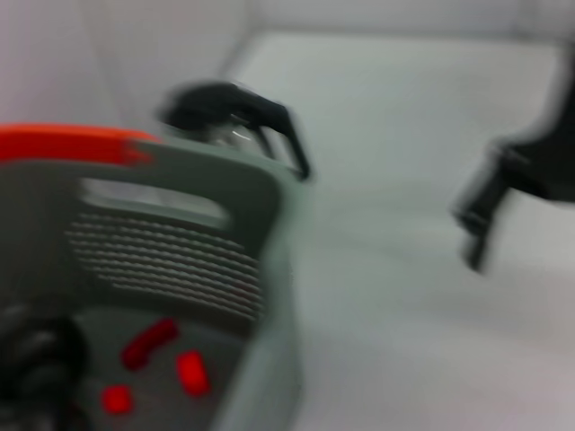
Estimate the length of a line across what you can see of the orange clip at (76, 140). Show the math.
True size: about 2.4 cm
Edges: (76, 160), (77, 125)
Size in pixels = sqrt((77 - 76)^2 + (160 - 125)^2) = 35 px
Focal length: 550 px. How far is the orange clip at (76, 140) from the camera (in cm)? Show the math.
Depth = focal length * true size / size in pixels = 550 * 2.4 / 35 = 37.7 cm
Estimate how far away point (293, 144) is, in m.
0.52
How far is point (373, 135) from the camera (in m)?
0.63
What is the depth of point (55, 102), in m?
0.46
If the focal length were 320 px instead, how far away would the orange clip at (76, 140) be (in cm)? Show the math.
Depth = focal length * true size / size in pixels = 320 * 2.4 / 35 = 21.9 cm
